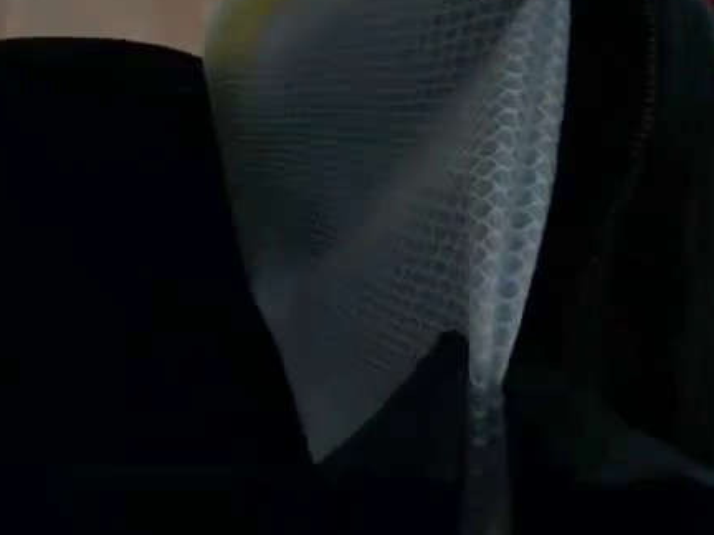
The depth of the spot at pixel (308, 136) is 16.9 centimeters.
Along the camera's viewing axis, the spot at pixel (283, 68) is 17.2 centimeters out.
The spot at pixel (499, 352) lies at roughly 8.8 centimeters from the camera.
